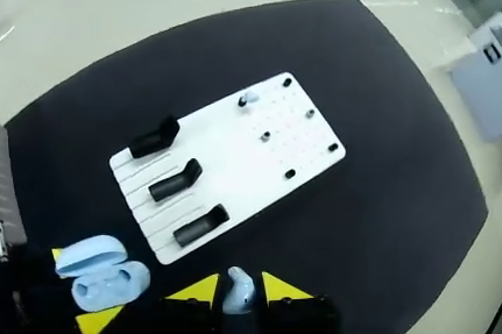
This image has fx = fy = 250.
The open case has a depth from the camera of 11.8cm.
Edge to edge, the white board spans 16.0cm.
